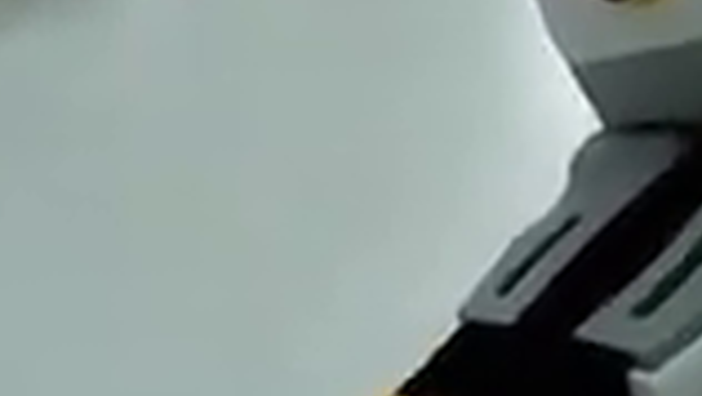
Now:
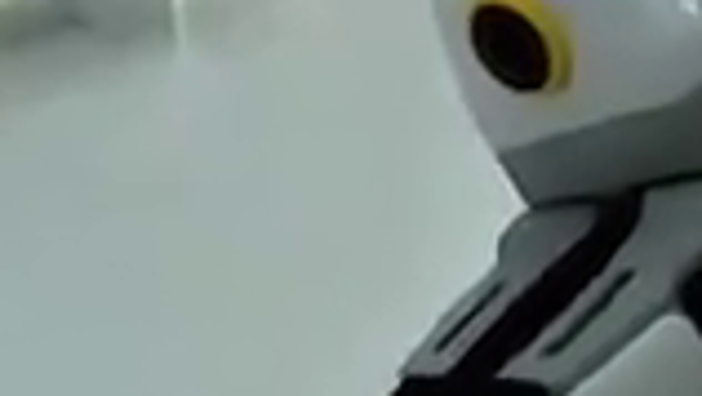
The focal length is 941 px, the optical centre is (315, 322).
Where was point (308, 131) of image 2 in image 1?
[280, 66]
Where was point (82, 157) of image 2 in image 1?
[29, 104]
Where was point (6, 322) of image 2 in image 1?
out of view
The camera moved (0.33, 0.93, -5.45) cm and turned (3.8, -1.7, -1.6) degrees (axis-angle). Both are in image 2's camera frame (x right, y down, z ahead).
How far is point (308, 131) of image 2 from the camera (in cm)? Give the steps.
Same point in image 1: (280, 66)
Lens distortion: too large to triangulate
Estimated depth ≈ 56.3 cm
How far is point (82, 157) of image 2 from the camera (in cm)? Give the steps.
Same point in image 1: (29, 104)
Lens distortion: too large to triangulate
Estimated depth ≈ 54.4 cm
